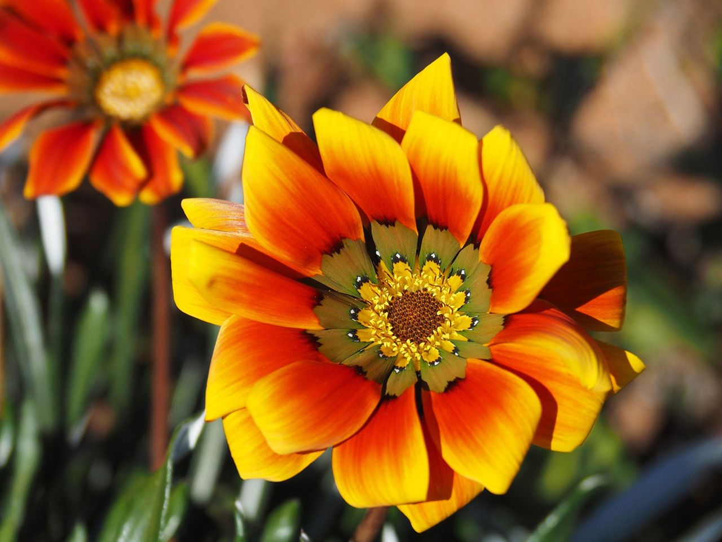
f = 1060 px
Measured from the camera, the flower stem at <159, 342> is 10 in away.
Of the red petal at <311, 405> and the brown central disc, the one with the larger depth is the brown central disc.
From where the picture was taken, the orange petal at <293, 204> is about 7 in away.
